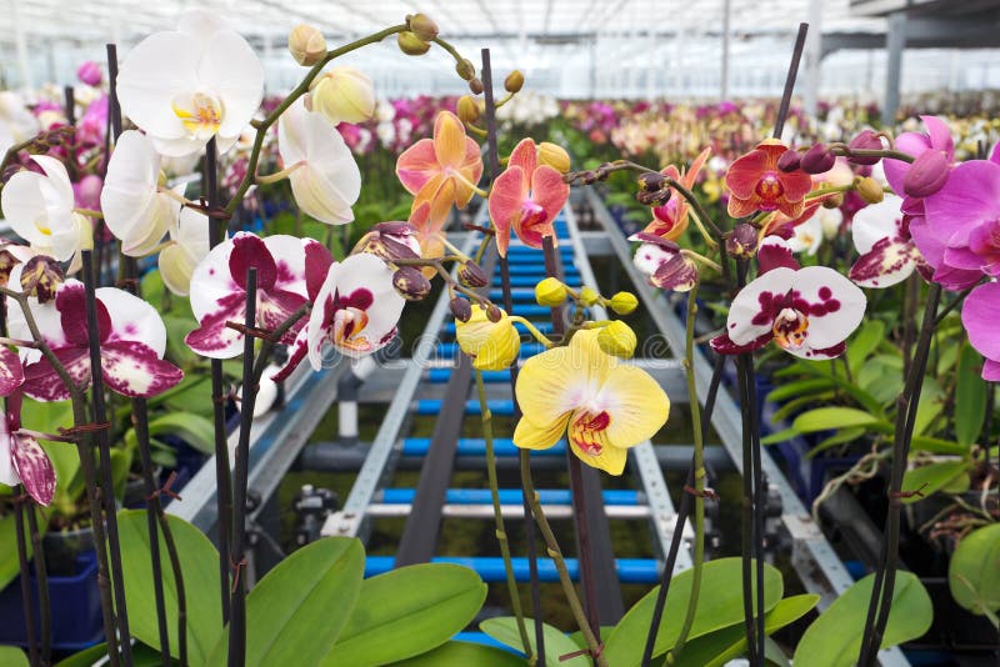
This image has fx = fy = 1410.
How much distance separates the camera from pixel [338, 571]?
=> roughly 1.043 meters
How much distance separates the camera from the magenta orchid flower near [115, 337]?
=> roughly 0.870 meters
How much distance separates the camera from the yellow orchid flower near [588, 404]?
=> roughly 0.853 meters
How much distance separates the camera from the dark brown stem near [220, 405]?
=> roughly 0.899 meters
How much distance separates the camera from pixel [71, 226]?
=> roughly 0.897 meters
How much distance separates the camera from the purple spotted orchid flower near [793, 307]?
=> roughly 0.879 meters
